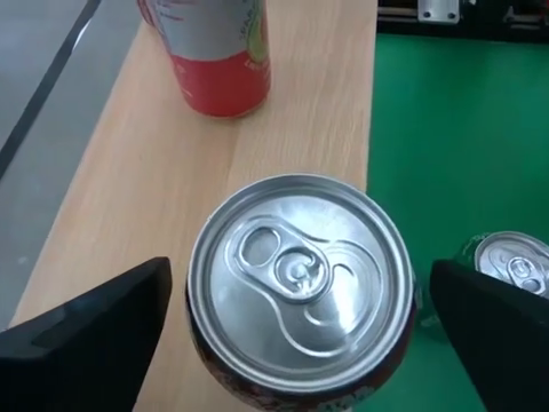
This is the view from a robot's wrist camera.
Bucketing x into two bins where bin 0 is the left half, which does the green sprite can at (x=508, y=255) fall in, column 1 or column 0?
A) column 0 B) column 1
-> B
If every pixel's x is replaced by image width minus x, does the green sprite can at (x=508, y=255) then sit to the right or left of the red can at (x=213, y=30)?
A) left B) right
-> A
